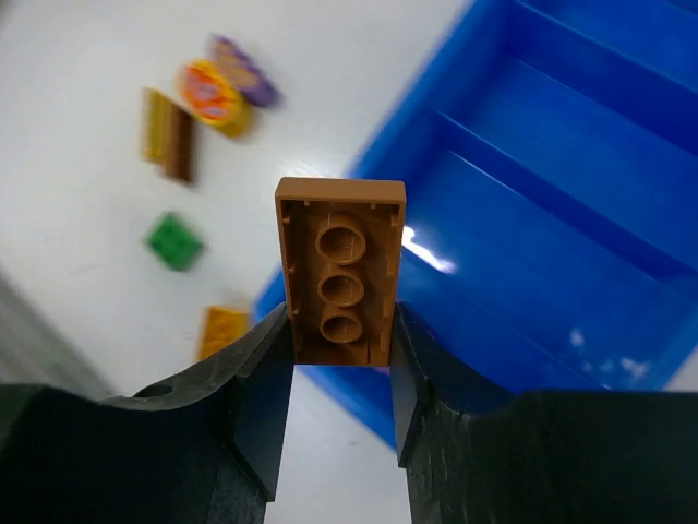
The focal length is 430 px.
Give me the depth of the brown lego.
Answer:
around 11.5 centimeters
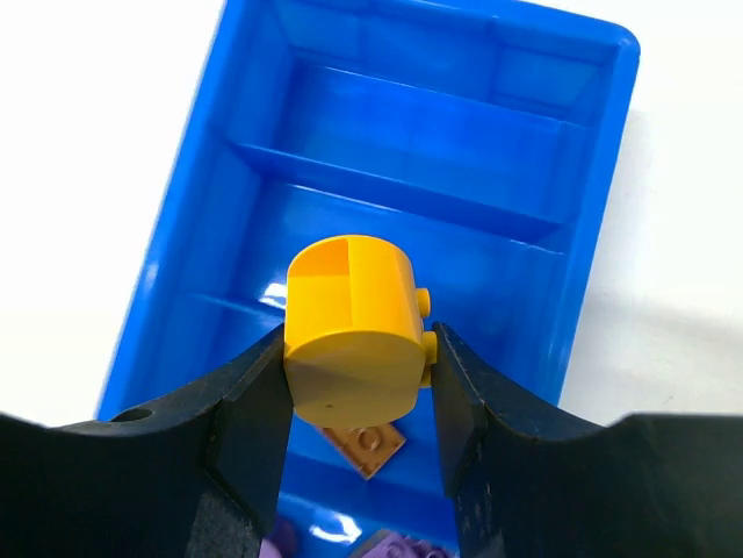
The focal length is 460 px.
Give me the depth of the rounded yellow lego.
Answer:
around 11.1 centimeters
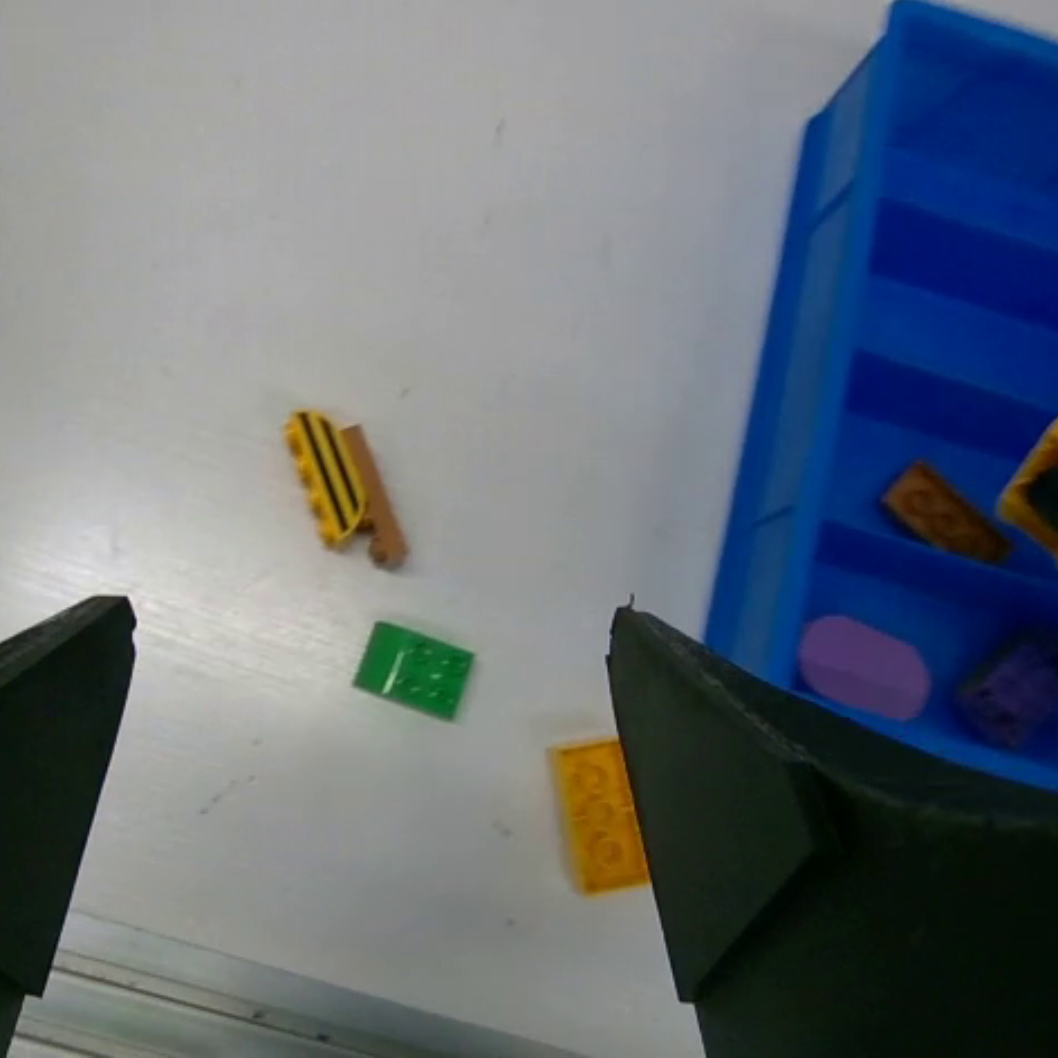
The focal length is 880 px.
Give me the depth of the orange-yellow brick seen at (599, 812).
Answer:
around 38.7 centimeters
